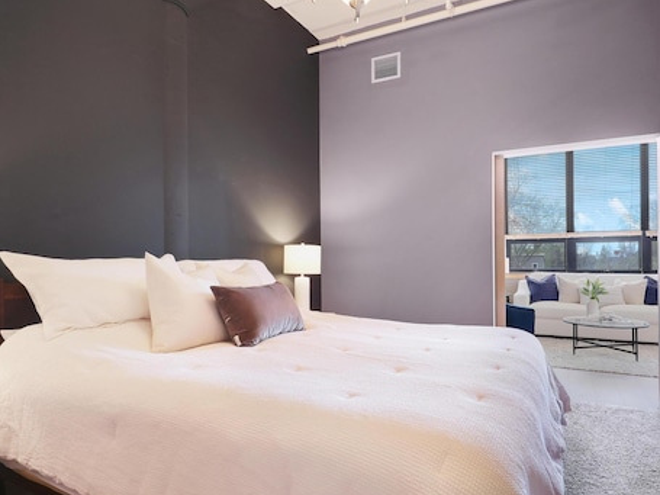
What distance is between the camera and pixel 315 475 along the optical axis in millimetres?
985

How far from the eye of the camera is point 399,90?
411 cm

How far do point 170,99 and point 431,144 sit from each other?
2.20 m

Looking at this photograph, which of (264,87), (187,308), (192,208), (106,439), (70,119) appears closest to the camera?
(106,439)

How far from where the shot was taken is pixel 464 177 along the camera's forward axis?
381 cm

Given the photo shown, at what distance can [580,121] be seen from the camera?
11.1ft

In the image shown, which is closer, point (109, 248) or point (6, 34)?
point (6, 34)

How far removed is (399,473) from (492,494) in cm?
19

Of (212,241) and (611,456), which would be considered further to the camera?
(212,241)

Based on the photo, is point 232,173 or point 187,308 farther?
point 232,173

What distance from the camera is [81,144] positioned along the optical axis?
2.38 metres

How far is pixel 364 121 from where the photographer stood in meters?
4.26

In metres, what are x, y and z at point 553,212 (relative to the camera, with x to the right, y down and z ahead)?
(3.42, -0.53, 6.71)

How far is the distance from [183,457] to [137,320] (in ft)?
3.52

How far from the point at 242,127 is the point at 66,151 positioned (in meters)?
1.46

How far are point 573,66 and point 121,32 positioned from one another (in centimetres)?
320

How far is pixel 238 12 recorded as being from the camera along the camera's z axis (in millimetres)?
3504

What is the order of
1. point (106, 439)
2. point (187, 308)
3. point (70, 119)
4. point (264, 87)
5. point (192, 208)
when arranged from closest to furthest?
point (106, 439)
point (187, 308)
point (70, 119)
point (192, 208)
point (264, 87)

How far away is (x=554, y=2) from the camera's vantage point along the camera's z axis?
3494mm

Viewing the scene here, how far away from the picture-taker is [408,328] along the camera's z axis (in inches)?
97.6

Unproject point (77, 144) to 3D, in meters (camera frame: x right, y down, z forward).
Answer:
(-1.32, -0.54, 2.36)

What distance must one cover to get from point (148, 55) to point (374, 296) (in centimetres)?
266

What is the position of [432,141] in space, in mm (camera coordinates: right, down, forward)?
(919, -938, 3944)
